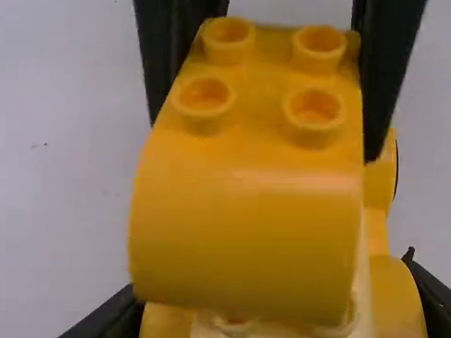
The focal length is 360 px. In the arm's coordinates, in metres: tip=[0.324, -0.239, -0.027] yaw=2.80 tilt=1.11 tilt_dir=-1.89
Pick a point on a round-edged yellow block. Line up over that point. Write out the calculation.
Round-edged yellow block: at (245, 232)
Where the gripper would land: (282, 282)
Error right in the picture ≈ -0.002 m
Error up in the picture ≈ -0.008 m (measured in the arm's xy plane; from this camera angle, the point appears above the landing spot)
Picture right, in the arm's axes = (cos(yaw), sin(yaw)) = (cos(2.80), sin(2.80)) = (-0.942, 0.335)
Picture up, in the arm's axes = (-sin(yaw), cos(yaw)) = (-0.335, -0.942)
Move = error right × picture right + error up × picture up = -0.002 × (-0.942, 0.335) + (-0.008) × (-0.335, -0.942) = (0.005, 0.007) m
Target = tip + move = (0.324, -0.239) + (0.005, 0.007) = (0.329, -0.232) m
Length of the move = √(0.005² + 0.007²) = 0.009 m
Already lined up (within 0.02 m)? 0.009 < 0.02, so yes
